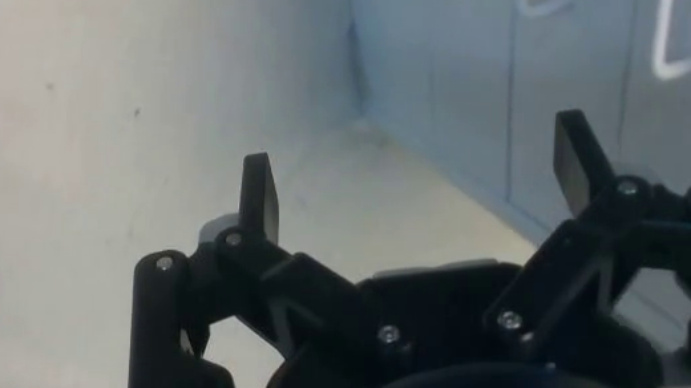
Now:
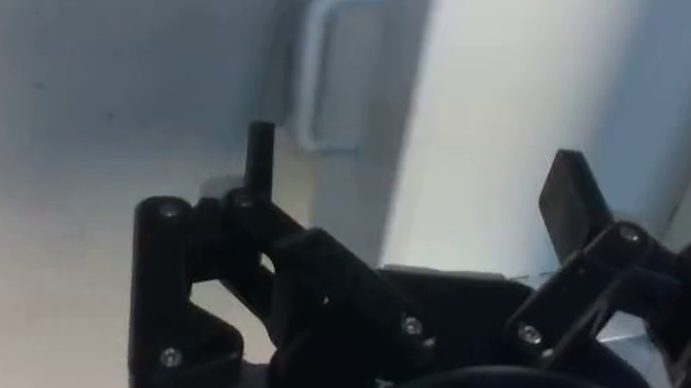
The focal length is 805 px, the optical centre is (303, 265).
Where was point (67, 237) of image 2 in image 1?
[113, 244]
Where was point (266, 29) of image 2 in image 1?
[303, 10]
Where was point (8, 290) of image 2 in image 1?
[61, 298]
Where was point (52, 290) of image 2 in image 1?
[109, 298]
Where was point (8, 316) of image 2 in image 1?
[67, 324]
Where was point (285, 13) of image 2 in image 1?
out of view
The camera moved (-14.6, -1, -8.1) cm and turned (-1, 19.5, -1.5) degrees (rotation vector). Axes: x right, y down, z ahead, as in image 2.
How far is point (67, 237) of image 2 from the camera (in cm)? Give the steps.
Same point in image 1: (113, 244)
Lens distortion: small
With the camera's turn undone = (113, 244) rotated by (1, -19.5, 1.5) degrees = (-215, 216)
Disparity in x = -215 - 67 = -282 px
Pixels from centre = -215 - 303 = -518 px
Depth = (focal length * move right - pixels from centre * move ahead) / disparity = (805 * (-14.6) - (-518) * (-8.1)) / (-282) = (-11753 - 4195.8) / (-282) = -15948.8 / (-282) = 56.6 cm
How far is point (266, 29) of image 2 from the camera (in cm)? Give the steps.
Same point in image 1: (303, 10)
Lens distortion: small
With the camera's turn undone = (303, 10) rotated by (1, -19.5, 1.5) degrees = (25, -25)
Disparity in x = 25 - 266 = -241 px
Pixels from centre = 25 - 303 = -278 px
Depth = (focal length * move right - pixels from centre * move ahead) / disparity = (805 * (-14.6) - (-278) * (-8.1)) / (-241) = (-11753 - 2251.8) / (-241) = -14004.8 / (-241) = 58.1 cm
